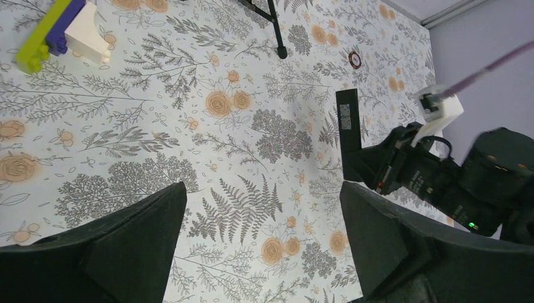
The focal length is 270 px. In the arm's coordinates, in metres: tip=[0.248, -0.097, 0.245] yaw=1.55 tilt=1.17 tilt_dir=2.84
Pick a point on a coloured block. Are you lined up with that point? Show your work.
Coloured block: pixel (32, 53)
Going straight down, the gripper lands at: (163, 201)
Offset right in the image: about -0.143 m
Offset up in the image: about 0.136 m
Image right, in the arm's axes = (cos(yaw), sin(yaw)) = (cos(1.55), sin(1.55)) = (0.021, 1.000)
Image up, in the arm's axes = (-sin(yaw), cos(yaw)) = (-1.000, 0.021)
Move = offset right * image right + offset up * image up = -0.143 * (0.021, 1.000) + 0.136 * (-1.000, 0.021) = (-0.139, -0.140) m
Target = tip + move = (0.248, -0.097) + (-0.139, -0.140) = (0.109, -0.237) m
Length of the move = sqrt((-0.139)^2 + (-0.140)^2) = 0.197 m
Lined up (within 0.02 m)? 0.197 >= 0.02, so no
